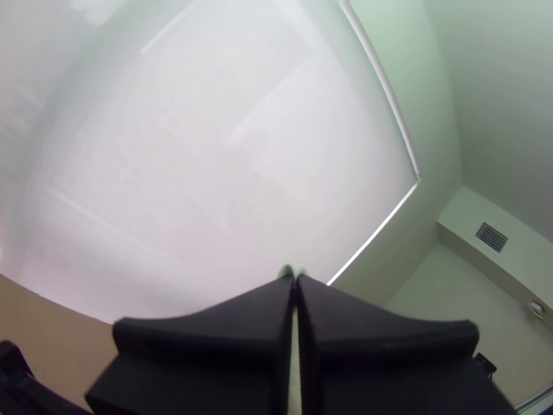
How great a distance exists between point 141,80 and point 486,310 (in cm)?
233.6

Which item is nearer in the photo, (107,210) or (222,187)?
(107,210)

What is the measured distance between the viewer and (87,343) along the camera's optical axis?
0.512m

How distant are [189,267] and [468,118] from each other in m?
1.497

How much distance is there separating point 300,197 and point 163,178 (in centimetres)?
48.5

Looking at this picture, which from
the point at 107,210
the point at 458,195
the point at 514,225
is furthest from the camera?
the point at 458,195

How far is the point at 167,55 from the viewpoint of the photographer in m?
0.535

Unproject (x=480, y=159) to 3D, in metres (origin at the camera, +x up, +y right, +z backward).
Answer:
(0.298, 1.211, -1.223)

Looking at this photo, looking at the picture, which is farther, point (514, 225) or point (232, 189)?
point (514, 225)

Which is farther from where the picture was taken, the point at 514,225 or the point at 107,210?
the point at 514,225

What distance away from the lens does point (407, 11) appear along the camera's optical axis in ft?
2.390

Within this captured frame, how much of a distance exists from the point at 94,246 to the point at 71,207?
0.472ft

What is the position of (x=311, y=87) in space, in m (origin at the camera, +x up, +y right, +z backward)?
(0.374, 0.104, -0.760)

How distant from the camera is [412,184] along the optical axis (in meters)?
1.255

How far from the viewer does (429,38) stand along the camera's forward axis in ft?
2.720

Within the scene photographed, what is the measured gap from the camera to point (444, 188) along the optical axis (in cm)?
146.5

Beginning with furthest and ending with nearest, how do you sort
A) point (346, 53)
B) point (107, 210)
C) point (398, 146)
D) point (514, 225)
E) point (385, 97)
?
point (514, 225) → point (398, 146) → point (385, 97) → point (346, 53) → point (107, 210)

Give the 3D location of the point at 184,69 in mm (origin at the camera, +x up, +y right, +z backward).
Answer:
(346, -236, -576)

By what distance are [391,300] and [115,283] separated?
1987 mm

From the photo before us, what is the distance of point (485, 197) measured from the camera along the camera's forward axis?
4.712 ft

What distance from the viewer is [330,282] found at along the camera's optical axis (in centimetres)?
132.5

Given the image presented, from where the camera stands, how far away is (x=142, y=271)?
0.785 metres

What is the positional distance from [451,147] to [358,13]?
101.5 centimetres
